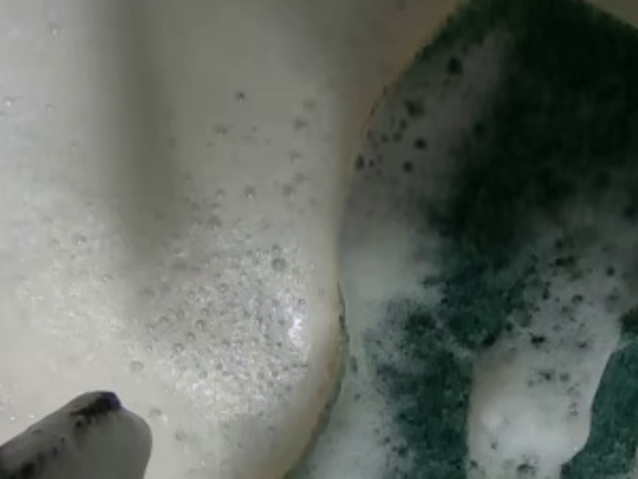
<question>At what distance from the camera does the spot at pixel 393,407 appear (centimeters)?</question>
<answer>~11.1 cm</answer>
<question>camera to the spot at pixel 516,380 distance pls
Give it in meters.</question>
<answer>~0.104 m</answer>
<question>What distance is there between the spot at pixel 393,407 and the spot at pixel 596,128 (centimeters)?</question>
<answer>~5.3 cm</answer>
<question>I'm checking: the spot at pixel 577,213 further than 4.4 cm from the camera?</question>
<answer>yes</answer>
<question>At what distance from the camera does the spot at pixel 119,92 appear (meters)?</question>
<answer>~0.112 m</answer>
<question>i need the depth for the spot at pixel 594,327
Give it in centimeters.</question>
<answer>~10.1 cm</answer>
